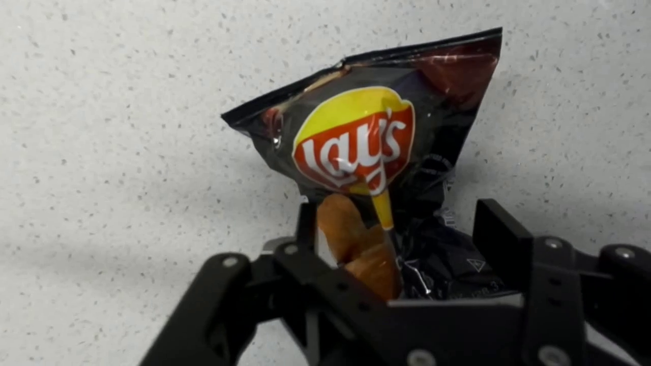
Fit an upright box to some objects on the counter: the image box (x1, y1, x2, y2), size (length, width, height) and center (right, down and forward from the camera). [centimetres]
black chip bag: [222, 28, 504, 299], [11.7, 10.9, 7.2], [1.7, -0.5, 17.4] cm

